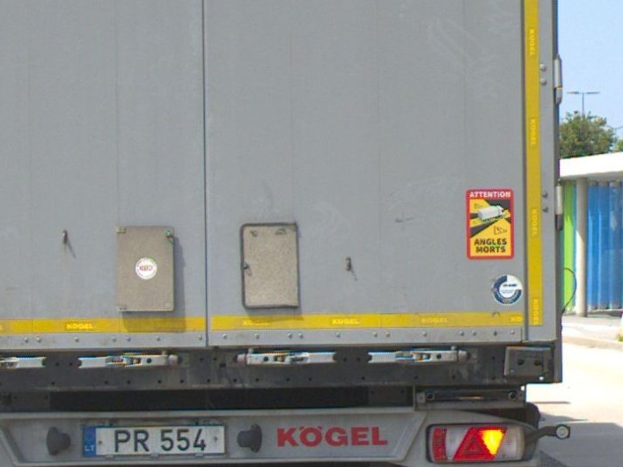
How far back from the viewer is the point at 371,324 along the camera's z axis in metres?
10.5

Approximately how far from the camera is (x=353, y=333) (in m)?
10.5

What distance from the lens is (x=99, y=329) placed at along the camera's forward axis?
10.4 metres

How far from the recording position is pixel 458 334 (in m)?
10.5

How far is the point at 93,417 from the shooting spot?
42.2ft
